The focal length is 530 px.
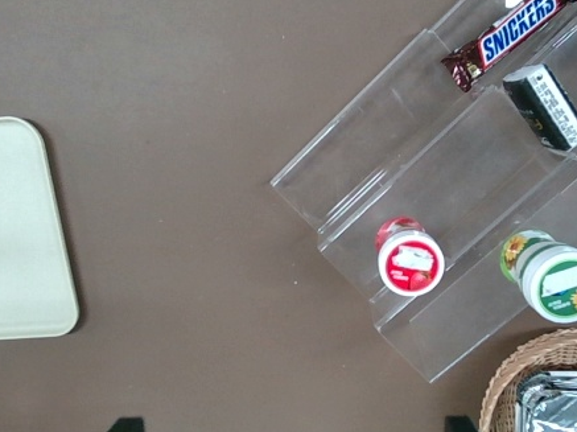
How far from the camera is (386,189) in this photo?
0.555 metres

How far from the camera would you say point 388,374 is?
0.616 meters

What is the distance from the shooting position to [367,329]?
607 mm

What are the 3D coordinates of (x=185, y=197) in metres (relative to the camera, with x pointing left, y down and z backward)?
(0.115, -0.020, -0.601)

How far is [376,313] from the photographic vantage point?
1.907 feet

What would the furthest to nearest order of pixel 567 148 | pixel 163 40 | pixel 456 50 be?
1. pixel 163 40
2. pixel 456 50
3. pixel 567 148

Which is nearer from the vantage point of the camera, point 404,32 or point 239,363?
point 404,32

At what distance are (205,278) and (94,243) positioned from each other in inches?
5.19

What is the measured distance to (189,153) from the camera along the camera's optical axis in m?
0.590

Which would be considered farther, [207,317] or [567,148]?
[207,317]

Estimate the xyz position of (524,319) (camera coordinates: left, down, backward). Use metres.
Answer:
(-0.276, 0.120, -0.588)

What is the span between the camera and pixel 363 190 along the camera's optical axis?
569mm

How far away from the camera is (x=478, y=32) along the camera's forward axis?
52.6 cm

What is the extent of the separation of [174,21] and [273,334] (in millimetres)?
360

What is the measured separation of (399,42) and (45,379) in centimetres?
57.6

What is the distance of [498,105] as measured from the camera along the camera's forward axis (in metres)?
0.530

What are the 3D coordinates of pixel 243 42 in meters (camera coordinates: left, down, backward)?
(0.046, -0.179, -0.560)

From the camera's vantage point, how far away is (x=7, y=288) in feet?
2.118

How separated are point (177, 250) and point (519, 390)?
1.370 ft

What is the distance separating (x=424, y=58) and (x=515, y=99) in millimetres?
124

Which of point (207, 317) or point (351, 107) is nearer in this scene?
point (351, 107)

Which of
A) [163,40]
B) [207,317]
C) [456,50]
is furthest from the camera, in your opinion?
[207,317]

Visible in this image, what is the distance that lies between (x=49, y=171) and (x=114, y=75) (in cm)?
13.0
